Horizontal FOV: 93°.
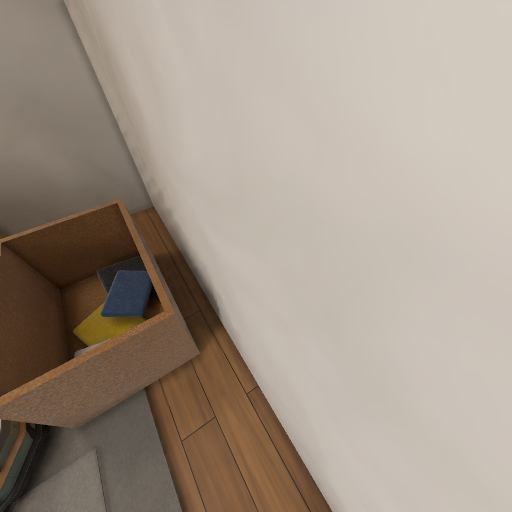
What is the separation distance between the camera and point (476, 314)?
0.358 feet

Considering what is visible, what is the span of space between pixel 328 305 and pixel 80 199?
1715mm

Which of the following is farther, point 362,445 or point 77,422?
point 77,422

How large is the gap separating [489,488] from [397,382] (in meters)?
0.069

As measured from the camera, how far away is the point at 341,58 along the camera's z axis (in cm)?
11.1

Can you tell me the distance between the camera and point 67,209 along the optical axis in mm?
1449

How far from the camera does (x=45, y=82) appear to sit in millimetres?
1066

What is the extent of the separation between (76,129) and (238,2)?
1492 mm

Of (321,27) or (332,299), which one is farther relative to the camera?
(332,299)

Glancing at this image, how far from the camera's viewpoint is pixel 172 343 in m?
0.870

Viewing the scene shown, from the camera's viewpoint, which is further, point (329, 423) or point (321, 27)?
point (329, 423)

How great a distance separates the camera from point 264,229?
10.50 inches

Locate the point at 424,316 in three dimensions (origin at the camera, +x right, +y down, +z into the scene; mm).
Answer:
(94, 34, 134)

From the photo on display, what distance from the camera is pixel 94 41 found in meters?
0.731

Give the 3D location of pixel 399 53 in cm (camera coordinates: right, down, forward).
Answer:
(5.4, -7.7, 9.1)

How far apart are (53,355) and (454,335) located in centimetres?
124.5

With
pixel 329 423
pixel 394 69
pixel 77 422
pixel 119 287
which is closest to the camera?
pixel 394 69

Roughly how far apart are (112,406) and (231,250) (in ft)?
3.078

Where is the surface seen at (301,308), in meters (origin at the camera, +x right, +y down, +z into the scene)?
(0.052, 0.060, 0.275)

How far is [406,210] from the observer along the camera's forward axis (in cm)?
11.6

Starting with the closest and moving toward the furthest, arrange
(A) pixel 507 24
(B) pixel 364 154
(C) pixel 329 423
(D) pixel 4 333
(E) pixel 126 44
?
(A) pixel 507 24, (B) pixel 364 154, (C) pixel 329 423, (E) pixel 126 44, (D) pixel 4 333

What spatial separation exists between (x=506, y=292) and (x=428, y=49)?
96 millimetres

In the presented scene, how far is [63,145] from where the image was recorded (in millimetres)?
1242
